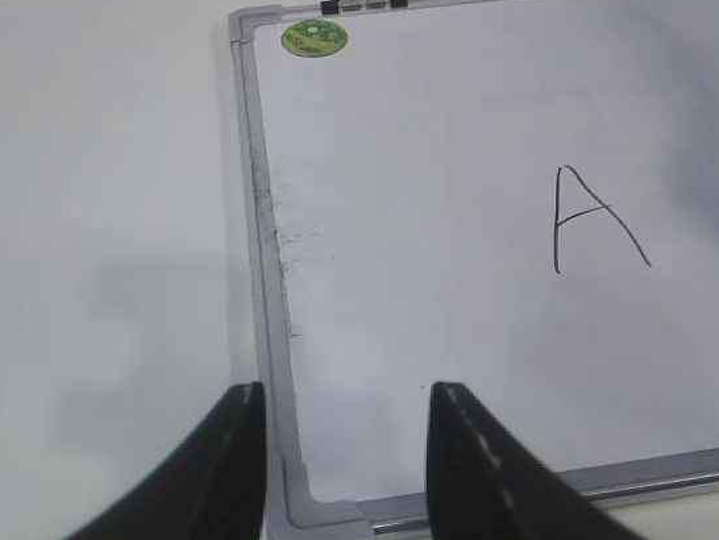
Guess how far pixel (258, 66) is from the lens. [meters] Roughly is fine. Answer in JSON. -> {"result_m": 0.53}
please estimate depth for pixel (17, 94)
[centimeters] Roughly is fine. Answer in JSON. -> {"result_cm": 51}
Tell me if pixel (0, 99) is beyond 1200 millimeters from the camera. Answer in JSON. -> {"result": false}
